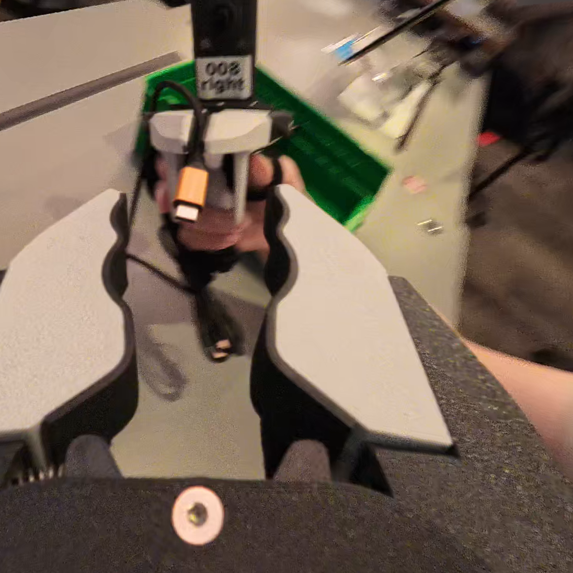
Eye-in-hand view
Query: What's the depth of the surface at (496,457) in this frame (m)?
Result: approx. 0.071 m
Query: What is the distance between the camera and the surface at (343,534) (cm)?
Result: approx. 5.5 cm
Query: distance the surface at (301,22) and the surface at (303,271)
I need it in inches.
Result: approx. 50.5 in
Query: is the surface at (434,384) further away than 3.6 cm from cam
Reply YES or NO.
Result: YES
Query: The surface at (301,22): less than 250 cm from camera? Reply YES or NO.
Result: YES
